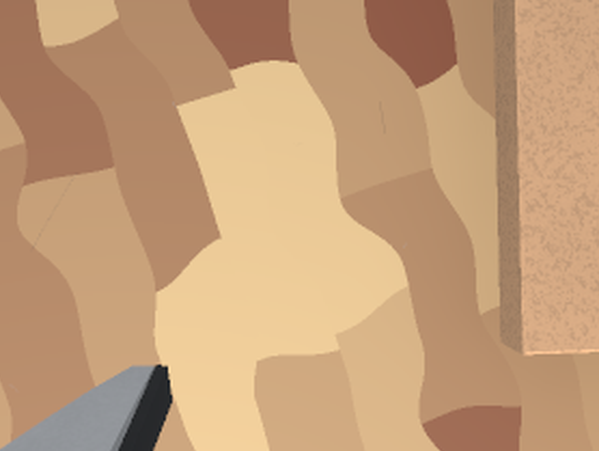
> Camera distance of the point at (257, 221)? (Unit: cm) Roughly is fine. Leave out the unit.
23
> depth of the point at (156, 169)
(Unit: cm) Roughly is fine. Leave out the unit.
23
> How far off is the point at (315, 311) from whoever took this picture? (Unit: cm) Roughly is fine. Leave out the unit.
23
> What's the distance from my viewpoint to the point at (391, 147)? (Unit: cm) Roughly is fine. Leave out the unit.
23
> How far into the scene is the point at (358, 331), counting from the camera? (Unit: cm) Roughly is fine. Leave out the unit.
23
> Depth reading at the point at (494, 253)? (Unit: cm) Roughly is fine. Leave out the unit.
23
